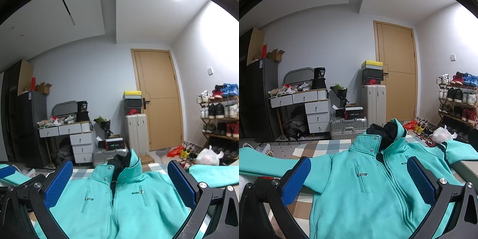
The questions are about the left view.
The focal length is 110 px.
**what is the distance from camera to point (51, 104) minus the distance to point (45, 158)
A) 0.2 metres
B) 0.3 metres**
B) 0.3 metres

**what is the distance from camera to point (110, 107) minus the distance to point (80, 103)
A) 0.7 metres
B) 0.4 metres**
B) 0.4 metres

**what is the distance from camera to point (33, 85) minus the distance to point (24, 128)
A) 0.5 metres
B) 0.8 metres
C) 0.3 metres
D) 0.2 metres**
C) 0.3 metres

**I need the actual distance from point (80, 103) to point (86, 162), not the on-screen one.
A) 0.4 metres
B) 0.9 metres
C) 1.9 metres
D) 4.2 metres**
B) 0.9 metres

